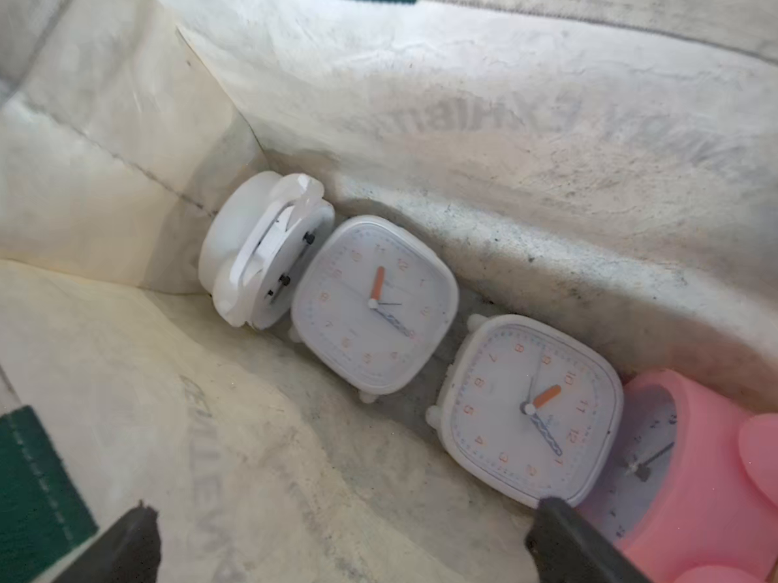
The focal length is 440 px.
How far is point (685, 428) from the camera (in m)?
0.19
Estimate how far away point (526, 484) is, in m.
0.25
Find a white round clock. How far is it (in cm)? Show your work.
Position in the image: (525, 415)
Endpoints: (493, 487), (563, 333)
Span in pixels = √((563 - 493)² + (487 - 333)²) = 169 px
Real span ≈ 9.1 cm
Depth = focal length × real span / span in pixels = 440 × 9.1 / 169 = 23.7 cm
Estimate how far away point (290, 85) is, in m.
0.17
